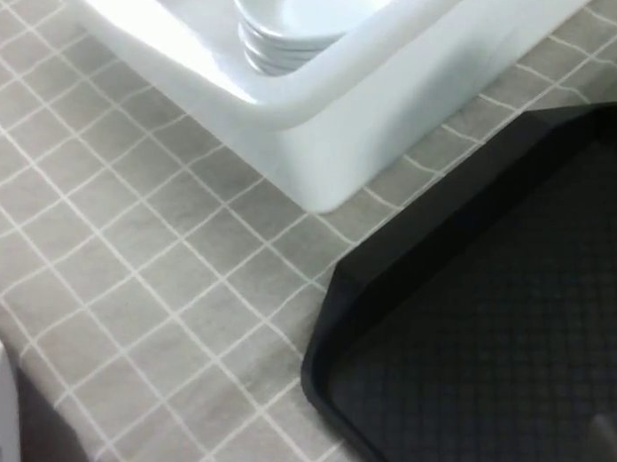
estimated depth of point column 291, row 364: 48.6 cm
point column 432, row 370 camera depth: 46.2 cm
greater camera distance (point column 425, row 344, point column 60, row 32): point column 60, row 32
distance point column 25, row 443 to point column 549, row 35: 48.8 cm
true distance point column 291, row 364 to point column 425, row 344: 8.2 cm
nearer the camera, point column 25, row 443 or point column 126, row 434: point column 126, row 434
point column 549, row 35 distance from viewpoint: 60.3 cm
